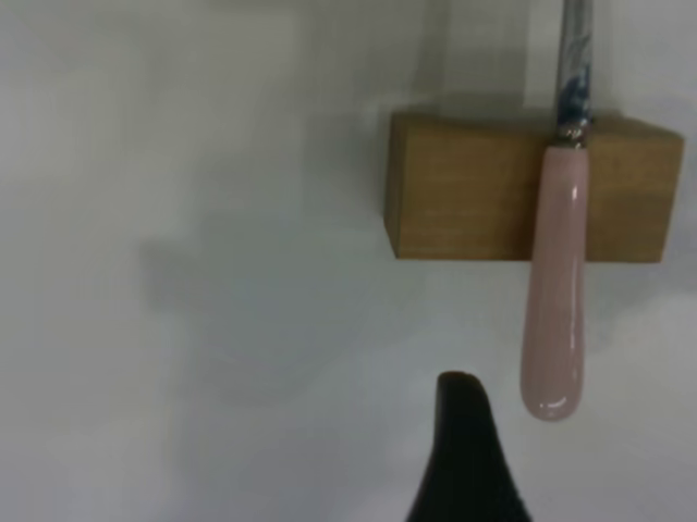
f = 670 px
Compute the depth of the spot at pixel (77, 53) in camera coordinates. 154 mm
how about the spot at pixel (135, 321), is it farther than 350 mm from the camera no
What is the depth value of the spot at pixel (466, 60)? 161 mm
